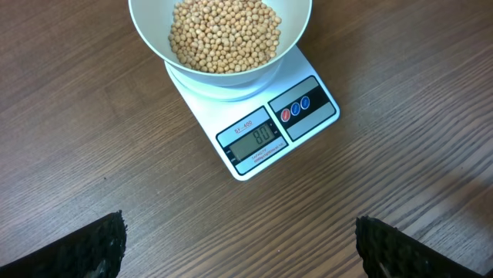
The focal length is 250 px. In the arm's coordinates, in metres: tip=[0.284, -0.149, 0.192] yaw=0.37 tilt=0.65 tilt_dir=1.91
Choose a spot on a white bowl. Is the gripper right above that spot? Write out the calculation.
White bowl: at (151, 11)
Where the gripper would land: (242, 201)
Gap right in the image ≈ -0.092 m
Gap up in the image ≈ 0.184 m
Image right, in the arm's axes = (cos(yaw), sin(yaw)) = (cos(0.37), sin(0.37)) = (0.932, 0.362)
Image up, in the arm's axes = (-sin(yaw), cos(yaw)) = (-0.362, 0.932)
Move = gap right × image right + gap up × image up = -0.092 × (0.932, 0.362) + 0.184 × (-0.362, 0.932) = (-0.152, 0.138) m
New position = tip + move = (0.284, -0.149) + (-0.152, 0.138) = (0.132, -0.011) m
Distance to move = √((-0.152)² + 0.138²) = 0.205 m
Lined up (within 0.02 m)? 0.205 ≥ 0.02, so no
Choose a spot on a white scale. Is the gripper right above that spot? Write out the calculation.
White scale: at (283, 109)
Where the gripper would land: (242, 201)
Gap right in the image ≈ 0.046 m
Gap up in the image ≈ 0.107 m
Image right, in the arm's axes = (cos(yaw), sin(yaw)) = (cos(0.37), sin(0.37)) = (0.932, 0.362)
Image up, in the arm's axes = (-sin(yaw), cos(yaw)) = (-0.362, 0.932)
Move = gap right × image right + gap up × image up = 0.046 × (0.932, 0.362) + 0.107 × (-0.362, 0.932) = (0.004, 0.116) m
New position = tip + move = (0.284, -0.149) + (0.004, 0.116) = (0.288, -0.033) m
Distance to move = √(0.004² + 0.116²) = 0.116 m
Lined up (within 0.02 m)? 0.116 ≥ 0.02, so no
